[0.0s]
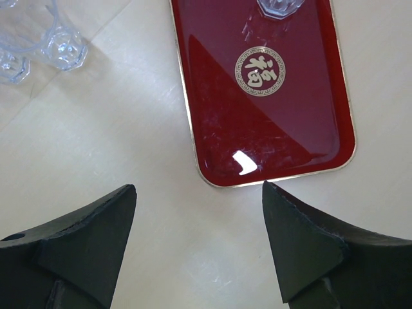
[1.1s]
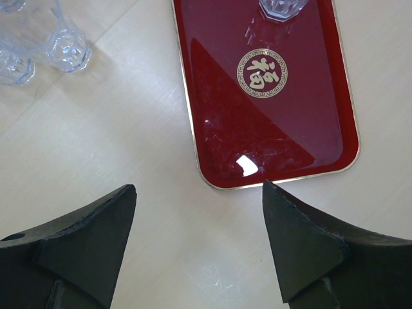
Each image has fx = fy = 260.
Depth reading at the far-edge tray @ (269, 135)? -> Approx. 10.9 in.
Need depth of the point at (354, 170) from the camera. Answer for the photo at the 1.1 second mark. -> Approx. 10.7 in.
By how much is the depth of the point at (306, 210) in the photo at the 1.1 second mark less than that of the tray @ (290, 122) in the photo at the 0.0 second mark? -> 7.1 in.
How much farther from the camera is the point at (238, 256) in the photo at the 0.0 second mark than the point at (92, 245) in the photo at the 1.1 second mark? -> 7.3 in.
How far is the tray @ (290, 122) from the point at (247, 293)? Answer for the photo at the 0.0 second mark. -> Approx. 7.6 in.
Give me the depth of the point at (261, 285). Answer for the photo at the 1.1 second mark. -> Approx. 10.7 in.
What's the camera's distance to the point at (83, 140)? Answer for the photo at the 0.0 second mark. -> Approx. 11.1 in.
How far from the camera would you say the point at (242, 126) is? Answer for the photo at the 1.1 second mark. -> Approx. 10.9 in.
